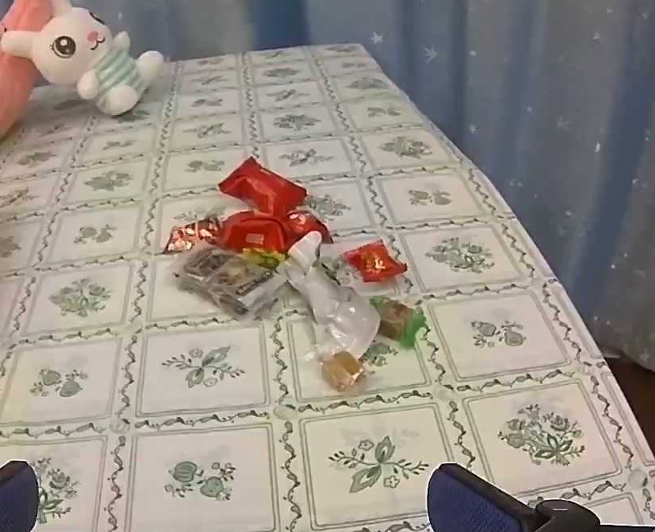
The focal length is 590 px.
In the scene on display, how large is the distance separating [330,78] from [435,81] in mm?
302

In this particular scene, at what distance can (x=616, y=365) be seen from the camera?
1364 mm

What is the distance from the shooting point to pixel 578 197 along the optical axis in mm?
1014

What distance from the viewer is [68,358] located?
39.4cm

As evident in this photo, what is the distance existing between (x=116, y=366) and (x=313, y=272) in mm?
152

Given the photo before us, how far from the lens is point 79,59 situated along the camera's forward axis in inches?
25.80

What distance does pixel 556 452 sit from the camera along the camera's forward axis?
32.7 cm

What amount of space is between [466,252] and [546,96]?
603 mm

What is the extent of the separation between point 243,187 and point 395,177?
5.72 inches

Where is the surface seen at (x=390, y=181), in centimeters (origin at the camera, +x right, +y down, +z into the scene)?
(6.0, -8.0, 56.6)

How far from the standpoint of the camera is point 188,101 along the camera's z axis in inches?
29.01

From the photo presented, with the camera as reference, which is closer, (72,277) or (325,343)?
(325,343)

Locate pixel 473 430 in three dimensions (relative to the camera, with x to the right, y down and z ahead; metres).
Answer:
(0.089, 0.095, 0.343)

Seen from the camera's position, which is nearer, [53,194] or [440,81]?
[53,194]

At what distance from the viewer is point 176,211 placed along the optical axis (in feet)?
1.75

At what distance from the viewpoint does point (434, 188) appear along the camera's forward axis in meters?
0.56

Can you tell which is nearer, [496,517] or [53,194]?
[496,517]

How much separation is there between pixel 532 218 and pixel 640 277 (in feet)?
1.20

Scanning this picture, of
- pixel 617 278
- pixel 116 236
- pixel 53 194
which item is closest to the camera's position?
pixel 116 236

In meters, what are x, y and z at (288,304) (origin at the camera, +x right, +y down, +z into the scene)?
(-0.028, 0.028, 0.436)

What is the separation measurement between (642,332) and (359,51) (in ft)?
3.10

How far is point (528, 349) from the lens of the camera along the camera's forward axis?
1.292 feet

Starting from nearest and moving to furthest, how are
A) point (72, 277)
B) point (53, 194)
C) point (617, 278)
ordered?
point (72, 277)
point (53, 194)
point (617, 278)
